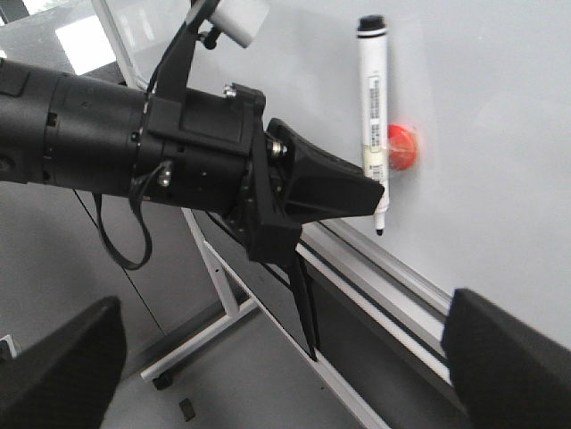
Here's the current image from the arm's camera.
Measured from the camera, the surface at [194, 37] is 202 millimetres away.
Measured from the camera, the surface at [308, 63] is 319 millimetres away.
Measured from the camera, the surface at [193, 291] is 1237 millimetres away.
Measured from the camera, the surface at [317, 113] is 342 millimetres away.
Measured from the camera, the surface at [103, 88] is 208 millimetres away.
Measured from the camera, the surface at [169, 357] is 1269 millimetres away.
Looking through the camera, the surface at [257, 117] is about 233 millimetres away.
